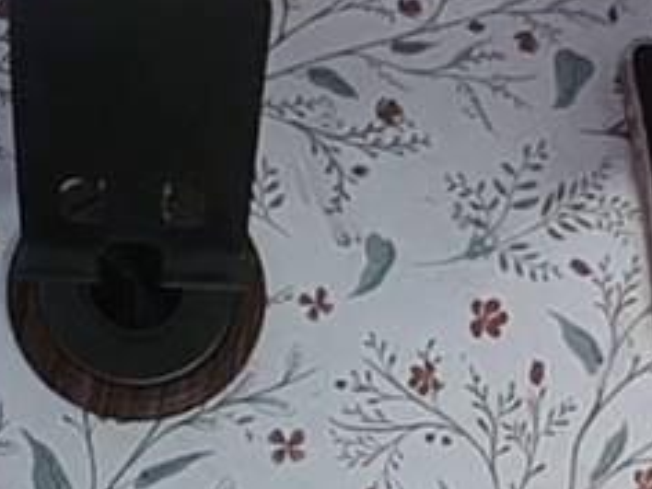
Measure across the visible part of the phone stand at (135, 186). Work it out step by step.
Actual span ≈ 6.8 cm
Opposite edges: (17, 186), (252, 186)
Apparent span = 252 - 17 = 235 px
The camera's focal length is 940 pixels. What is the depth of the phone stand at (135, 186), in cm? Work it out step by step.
Distance = focal length · actual span / apparent span = 940 · 6.8 / 235 = 27.2 cm
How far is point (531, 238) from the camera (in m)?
0.372
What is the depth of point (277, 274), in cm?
35.1
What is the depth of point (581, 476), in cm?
33.4
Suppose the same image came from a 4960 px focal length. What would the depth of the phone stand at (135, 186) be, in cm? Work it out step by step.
Distance = focal length · actual span / apparent span = 4960 · 6.8 / 235 = 143.5 cm
